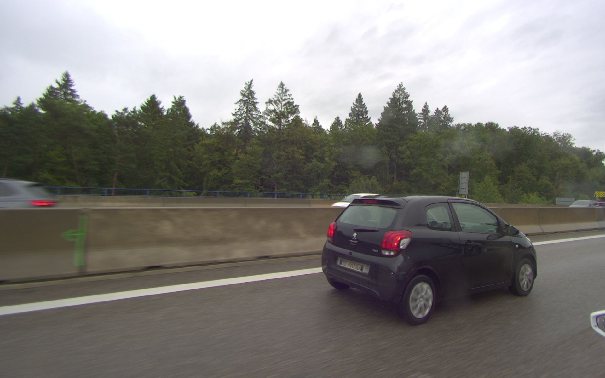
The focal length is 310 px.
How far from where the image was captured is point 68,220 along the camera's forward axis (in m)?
4.85

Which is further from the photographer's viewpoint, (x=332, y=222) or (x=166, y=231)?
(x=166, y=231)

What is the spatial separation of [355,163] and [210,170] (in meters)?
33.3

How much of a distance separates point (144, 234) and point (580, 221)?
17841 millimetres

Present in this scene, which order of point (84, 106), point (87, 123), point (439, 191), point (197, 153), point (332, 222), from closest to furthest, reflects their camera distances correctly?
point (332, 222) → point (87, 123) → point (84, 106) → point (197, 153) → point (439, 191)

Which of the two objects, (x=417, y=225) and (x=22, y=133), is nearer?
(x=417, y=225)

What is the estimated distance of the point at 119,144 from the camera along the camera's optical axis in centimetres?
3772

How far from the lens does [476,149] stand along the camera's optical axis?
3008 inches

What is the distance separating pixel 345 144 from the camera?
7273cm

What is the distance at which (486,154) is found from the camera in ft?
247

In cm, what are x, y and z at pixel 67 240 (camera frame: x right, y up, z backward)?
(-370, -74, -483)

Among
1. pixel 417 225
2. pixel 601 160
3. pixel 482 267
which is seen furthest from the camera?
pixel 601 160

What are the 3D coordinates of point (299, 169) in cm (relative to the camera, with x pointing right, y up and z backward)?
(-105, 400, -5977)

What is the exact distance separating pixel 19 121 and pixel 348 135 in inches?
2270

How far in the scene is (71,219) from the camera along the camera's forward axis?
15.9 ft

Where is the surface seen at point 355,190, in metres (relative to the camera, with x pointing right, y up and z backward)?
(7.25, 0.16, -44.02)

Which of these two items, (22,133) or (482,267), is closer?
(482,267)

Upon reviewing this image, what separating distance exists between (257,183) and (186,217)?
52.8m

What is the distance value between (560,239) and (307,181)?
2078 inches

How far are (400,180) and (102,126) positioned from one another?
60166 millimetres

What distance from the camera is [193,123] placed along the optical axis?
7325 centimetres

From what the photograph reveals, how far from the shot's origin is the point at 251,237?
255 cm

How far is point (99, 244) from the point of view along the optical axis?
5.03 metres
